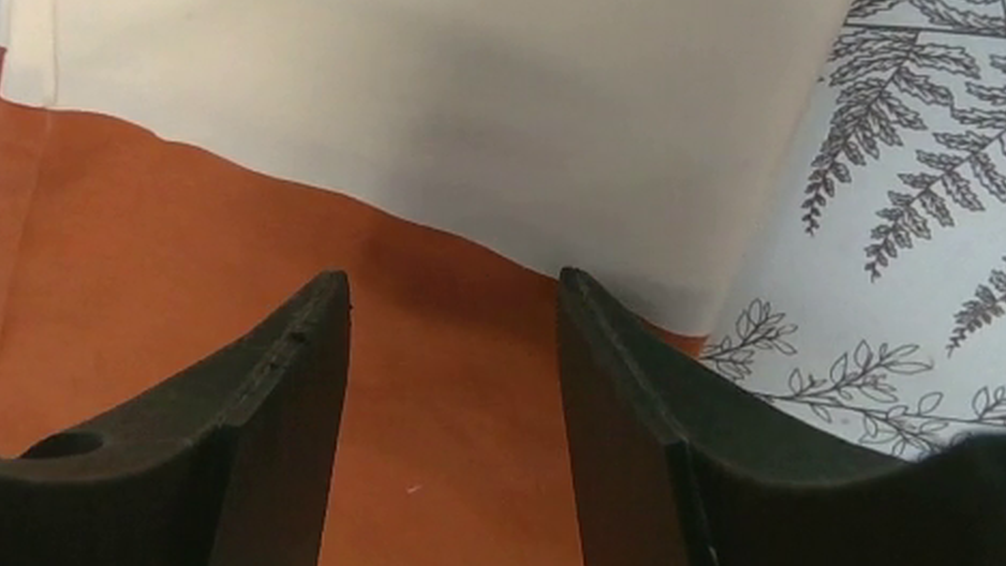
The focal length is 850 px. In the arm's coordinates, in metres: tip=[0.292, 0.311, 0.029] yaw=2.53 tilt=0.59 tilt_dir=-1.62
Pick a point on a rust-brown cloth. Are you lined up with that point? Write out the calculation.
Rust-brown cloth: at (179, 279)
Going straight down, the gripper lands at: (476, 256)
Offset right in the image ~ -0.067 m
Offset up in the image ~ -0.015 m
Image right, in the arm's axes = (cos(yaw), sin(yaw)) = (cos(2.53), sin(2.53)) = (-0.819, 0.574)
Image up, in the arm's axes = (-sin(yaw), cos(yaw)) = (-0.574, -0.819)
Move = offset right * image right + offset up * image up = -0.067 * (-0.819, 0.574) + (-0.015) * (-0.574, -0.819) = (0.063, -0.026) m
New position = tip + move = (0.292, 0.311) + (0.063, -0.026) = (0.355, 0.285) m
Length of the move = sqrt(0.063**2 + (-0.026)**2) = 0.068 m
Lined up (within 0.02 m)? 0.068 >= 0.02, so no
